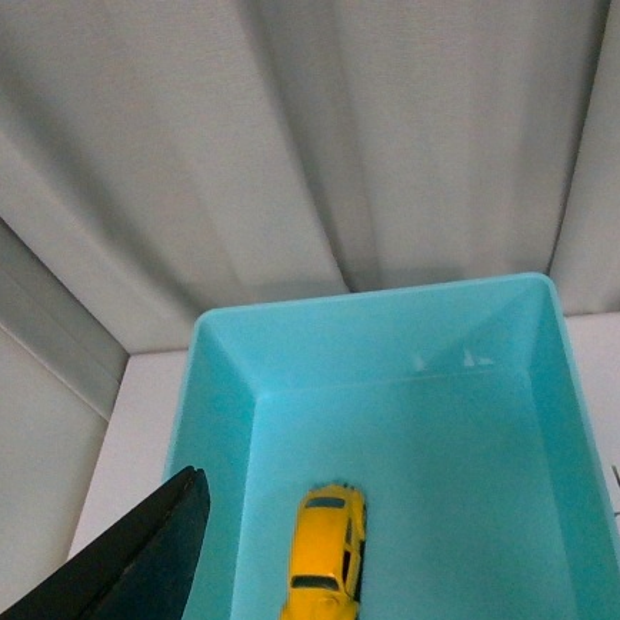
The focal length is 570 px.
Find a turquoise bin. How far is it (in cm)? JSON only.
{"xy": [562, 372], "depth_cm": 34.4}
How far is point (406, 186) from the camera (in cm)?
34.2
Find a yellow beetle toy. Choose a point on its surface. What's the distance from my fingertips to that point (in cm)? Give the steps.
Where the fingertips would meet: at (426, 471), depth ~ 10.2 cm
Yellow beetle toy: at (323, 570), depth ~ 33.4 cm
Forward = object depth - fingertip depth = 33.4 - 10.2 = 23.2 cm
Right of the fingertips ~ -4.0 cm
Down from the fingertips ~ 10.7 cm
Total distance = sqrt(forward**2 + right**2 + down**2) = sqrt(23.2**2 + (-4.0)**2 + 10.7**2) = 25.9 cm
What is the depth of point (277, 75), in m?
0.290
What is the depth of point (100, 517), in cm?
42.3
